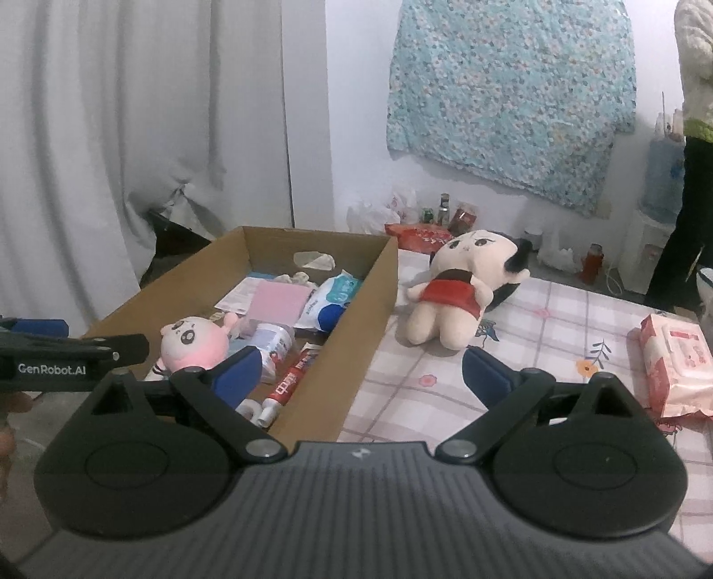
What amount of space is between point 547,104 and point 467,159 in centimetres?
54.0

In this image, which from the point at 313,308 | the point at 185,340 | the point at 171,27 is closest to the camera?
the point at 185,340

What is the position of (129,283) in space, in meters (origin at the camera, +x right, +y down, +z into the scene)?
(-0.843, 0.041, 1.002)

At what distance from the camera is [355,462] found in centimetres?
5.3

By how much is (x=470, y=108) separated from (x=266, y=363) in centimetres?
163.0

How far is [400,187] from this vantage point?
1.896 m

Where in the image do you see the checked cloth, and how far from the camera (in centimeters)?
[557,312], 46.8 centimeters

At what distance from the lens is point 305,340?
1.519 feet

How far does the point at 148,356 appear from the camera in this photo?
385mm

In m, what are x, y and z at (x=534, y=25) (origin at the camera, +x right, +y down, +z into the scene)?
(0.847, -1.207, 1.133)

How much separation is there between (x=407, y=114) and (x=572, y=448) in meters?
1.906

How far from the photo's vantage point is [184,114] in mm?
1188

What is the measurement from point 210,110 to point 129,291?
0.848m

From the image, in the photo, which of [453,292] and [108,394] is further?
[453,292]

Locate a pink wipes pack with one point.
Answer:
(675,361)

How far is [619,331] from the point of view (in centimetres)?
40.7

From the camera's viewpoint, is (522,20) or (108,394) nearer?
(108,394)

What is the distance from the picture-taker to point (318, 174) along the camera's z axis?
1.556 meters

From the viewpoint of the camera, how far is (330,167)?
1.509m
